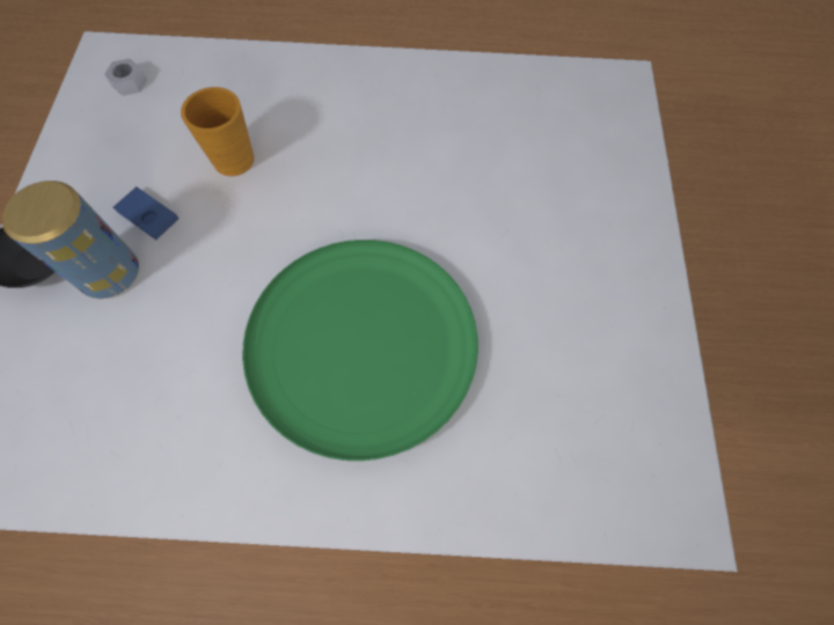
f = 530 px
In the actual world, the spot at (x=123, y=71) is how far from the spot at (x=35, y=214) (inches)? 12
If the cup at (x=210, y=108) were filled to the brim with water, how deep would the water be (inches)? 3
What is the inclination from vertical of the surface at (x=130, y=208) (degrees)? 89
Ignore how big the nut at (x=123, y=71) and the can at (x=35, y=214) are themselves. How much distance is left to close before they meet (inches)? 9
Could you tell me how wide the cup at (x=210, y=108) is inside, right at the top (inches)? 2
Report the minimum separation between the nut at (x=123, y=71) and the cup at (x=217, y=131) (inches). 6
